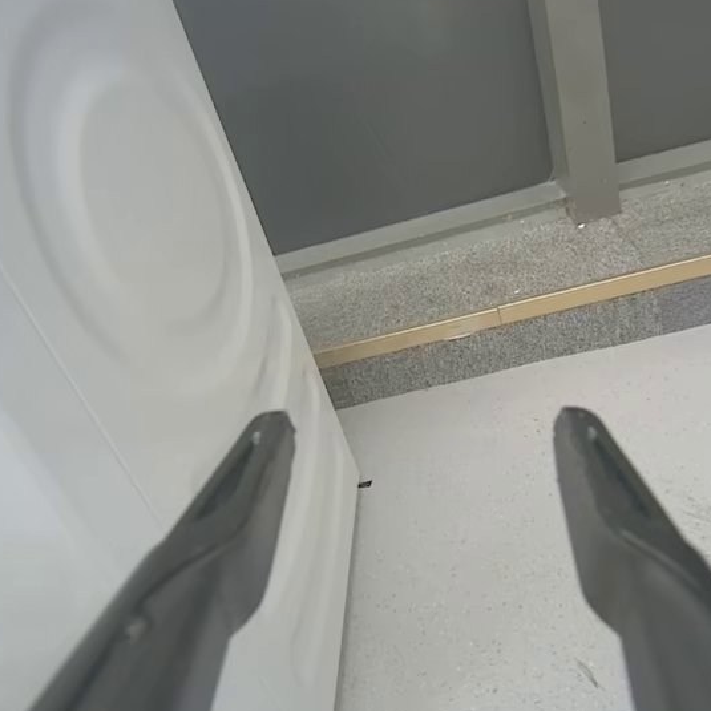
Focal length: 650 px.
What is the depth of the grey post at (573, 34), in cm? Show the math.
Physical size ≈ 9.8 cm
Endpoints: (535, 40), (600, 30)
Size in the image = sqrt((600 - 535)^2 + (40 - 30)^2) = 66 px
Depth = focal length * physical size / size in the image = 650 * 9.8 / 66 = 96.5 cm
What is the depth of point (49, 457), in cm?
32.5
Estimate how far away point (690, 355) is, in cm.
95.4
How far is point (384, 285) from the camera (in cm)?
112.4
